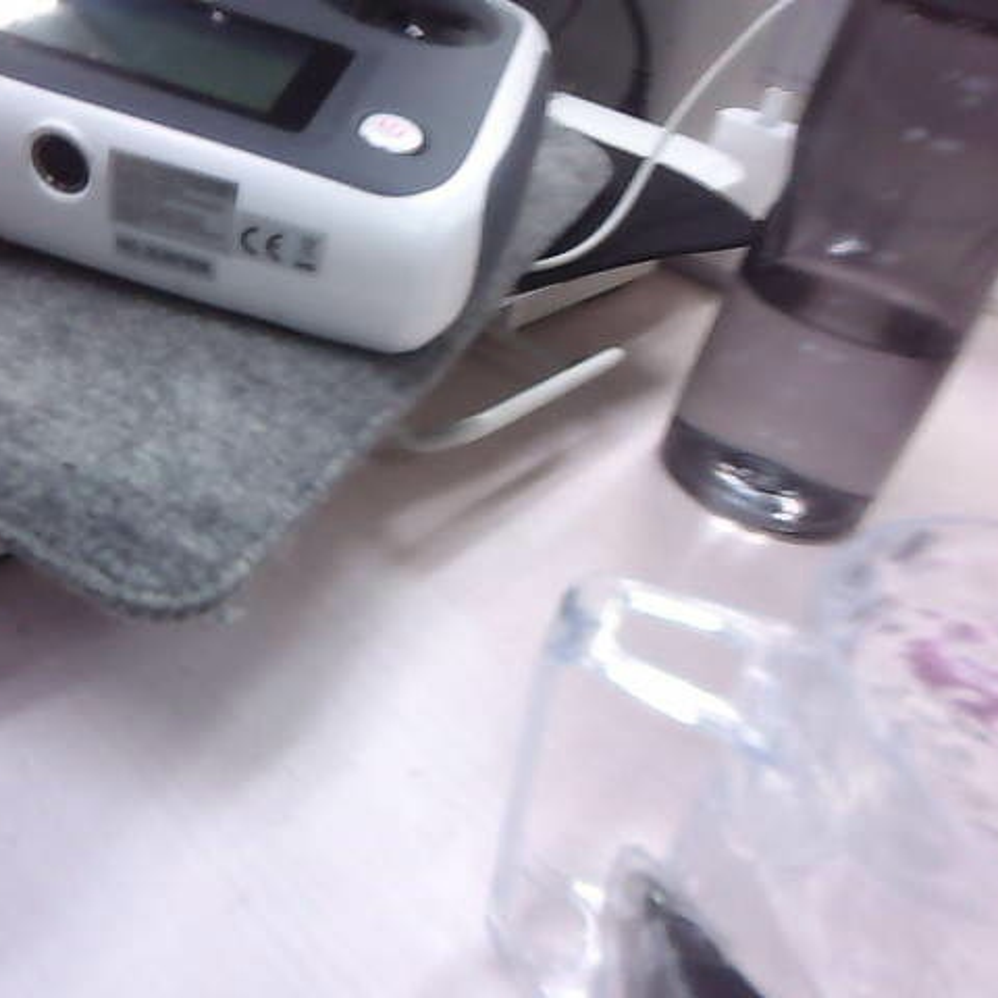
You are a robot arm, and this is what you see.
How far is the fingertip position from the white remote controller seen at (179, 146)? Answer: 14.3 centimeters, roughly.
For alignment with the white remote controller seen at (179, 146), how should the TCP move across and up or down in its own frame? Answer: You'd move 3.2 centimeters left and 5.0 centimeters up.
